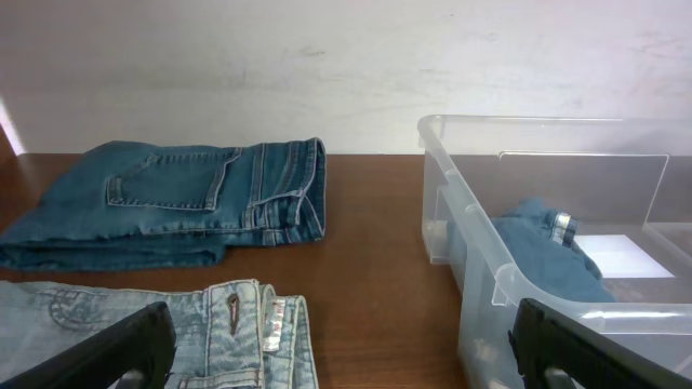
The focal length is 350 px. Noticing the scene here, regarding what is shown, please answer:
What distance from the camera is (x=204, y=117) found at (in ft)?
1.964

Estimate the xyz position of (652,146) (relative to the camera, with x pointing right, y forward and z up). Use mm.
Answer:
(342, 389, 54)

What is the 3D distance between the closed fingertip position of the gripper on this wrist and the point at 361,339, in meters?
0.214

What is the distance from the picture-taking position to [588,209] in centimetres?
42.6

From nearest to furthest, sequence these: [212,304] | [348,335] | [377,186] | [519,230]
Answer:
[212,304] < [348,335] < [519,230] < [377,186]

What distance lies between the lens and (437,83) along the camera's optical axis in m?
0.576

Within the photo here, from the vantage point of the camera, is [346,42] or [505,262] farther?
[346,42]

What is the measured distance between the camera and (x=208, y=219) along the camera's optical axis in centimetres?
36.7

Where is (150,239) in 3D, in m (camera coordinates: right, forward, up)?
(-0.202, 0.358, -0.046)

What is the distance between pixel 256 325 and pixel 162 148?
1.239 feet

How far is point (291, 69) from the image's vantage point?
0.562 meters

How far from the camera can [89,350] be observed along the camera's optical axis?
0.218 ft

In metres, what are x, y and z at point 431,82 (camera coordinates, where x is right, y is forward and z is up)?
(0.139, 0.575, 0.184)

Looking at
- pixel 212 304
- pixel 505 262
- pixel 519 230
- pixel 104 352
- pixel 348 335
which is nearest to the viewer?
pixel 104 352

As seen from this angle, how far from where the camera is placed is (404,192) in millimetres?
509

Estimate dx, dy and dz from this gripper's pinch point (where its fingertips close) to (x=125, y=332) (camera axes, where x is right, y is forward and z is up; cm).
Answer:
(-4.7, -2.0, 0.4)

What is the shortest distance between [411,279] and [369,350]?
96 mm

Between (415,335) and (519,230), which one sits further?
(519,230)

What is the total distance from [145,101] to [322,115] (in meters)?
0.298

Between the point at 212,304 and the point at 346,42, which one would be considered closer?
the point at 212,304

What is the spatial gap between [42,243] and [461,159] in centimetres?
43.8

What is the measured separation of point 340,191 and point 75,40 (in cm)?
47.7

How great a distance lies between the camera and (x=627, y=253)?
0.387m

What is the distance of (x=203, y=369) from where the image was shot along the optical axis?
0.235 m

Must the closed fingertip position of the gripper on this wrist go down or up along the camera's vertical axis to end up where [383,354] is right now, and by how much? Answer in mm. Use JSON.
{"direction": "down", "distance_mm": 94}

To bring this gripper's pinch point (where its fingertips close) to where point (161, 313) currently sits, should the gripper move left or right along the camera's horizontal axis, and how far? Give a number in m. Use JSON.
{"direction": "left", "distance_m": 0.047}

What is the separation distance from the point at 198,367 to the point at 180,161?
1.075 feet
